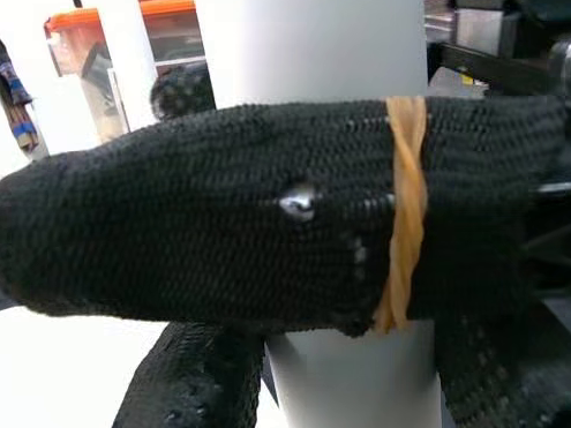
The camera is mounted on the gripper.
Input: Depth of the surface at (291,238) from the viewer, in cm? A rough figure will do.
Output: Approx. 5 cm.
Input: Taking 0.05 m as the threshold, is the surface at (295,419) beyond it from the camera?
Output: Yes.
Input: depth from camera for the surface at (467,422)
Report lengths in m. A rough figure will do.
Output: Approx. 0.07 m.
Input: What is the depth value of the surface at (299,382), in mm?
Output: Approx. 83 mm.
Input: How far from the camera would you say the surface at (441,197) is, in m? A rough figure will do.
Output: Approx. 0.05 m.
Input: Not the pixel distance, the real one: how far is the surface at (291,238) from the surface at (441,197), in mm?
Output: Approx. 17 mm.
